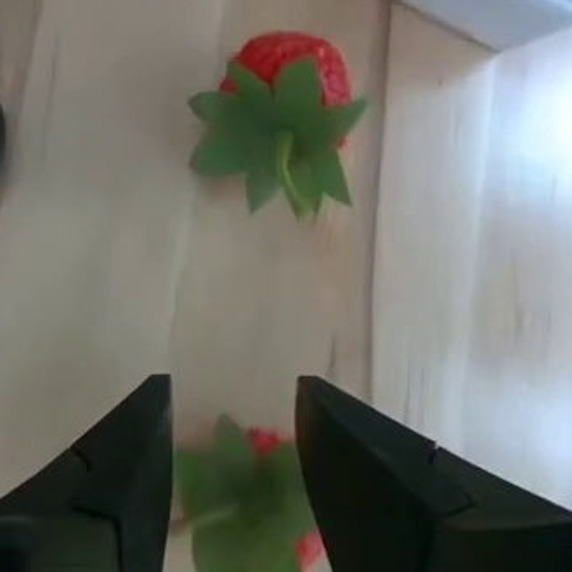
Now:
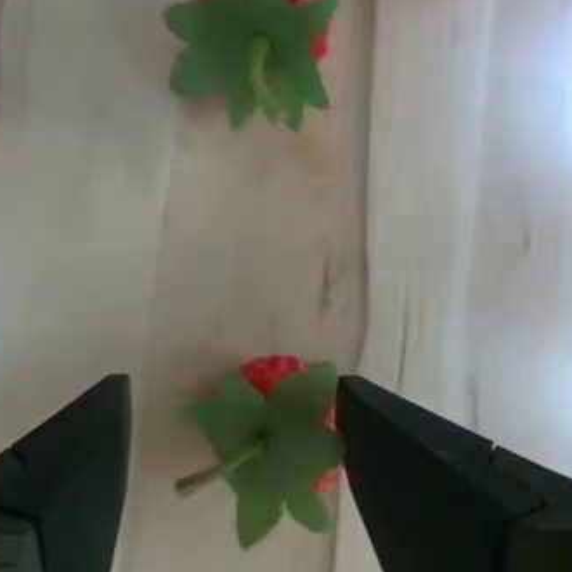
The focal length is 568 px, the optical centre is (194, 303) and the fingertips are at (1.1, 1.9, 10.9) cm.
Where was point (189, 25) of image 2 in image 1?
[213, 112]
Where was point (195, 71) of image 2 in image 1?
[216, 153]
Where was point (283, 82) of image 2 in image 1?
[305, 173]
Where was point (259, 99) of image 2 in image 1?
[284, 191]
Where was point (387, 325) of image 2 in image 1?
[389, 404]
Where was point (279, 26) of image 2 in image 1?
[305, 122]
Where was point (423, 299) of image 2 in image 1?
[423, 380]
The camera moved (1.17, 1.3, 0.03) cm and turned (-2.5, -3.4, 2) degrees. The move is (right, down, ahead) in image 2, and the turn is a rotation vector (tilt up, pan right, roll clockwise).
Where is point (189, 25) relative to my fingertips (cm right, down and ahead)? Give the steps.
In image 1: (213, 112)
Lens distortion: small
Corrected for the turn = (213, 112) rotated by (2.5, 3.4, -2) degrees = (240, 82)
Shift in y = 82 − 25 = 57 px
Pixels from centre = 82 − 303 = -221 px
Depth = (focal length × move down − pixels from centre × move ahead) / shift = (568 × 1.3 − (-221) × 0.03) / 57 = (738.4 − (-6.63)) / 57 = 745.03 / 57 = 13.1 cm
Right of the camera = (x − centre x) × depth / focal length = (189 − 194) × 13.1 / 568 = -0.1 cm
Down from the camera = (y − centre y) × depth / focal length = (25 − 303) × 13.1 / 568 = -6.4 cm
Offset = (right, down, depth) − fingertips = (-0.1, -6.4, 13.1) − (1.1, 1.9, 10.9) = (-1.2, -8.3, 2.2) cm
Between the fingers? no
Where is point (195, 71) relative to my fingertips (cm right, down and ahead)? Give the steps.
In image 1: (216, 153)
Lens distortion: small
Corrected for the turn = (216, 153) rotated by (2.5, 3.4, -2) degrees = (245, 124)
Shift in y = 124 − 71 = 53 px
Pixels from centre = 124 − 303 = -179 px
Depth = (focal length × move down − pixels from centre × move ahead) / shift = (568 × 1.3 − (-179) × 0.03) / 53 = (738.4 − (-5.37)) / 53 = 743.77 / 53 = 14.0 cm
Right of the camera = (x − centre x) × depth / focal length = (195 − 194) × 14.0 / 568 = 0.0 cm
Down from the camera = (y − centre y) × depth / focal length = (71 − 303) × 14.0 / 568 = -5.7 cm
Offset = (right, down, depth) − fingertips = (0.0, -5.7, 14.0) − (1.1, 1.9, 10.9) = (-1.1, -7.6, 3.1) cm
Between the fingers? no
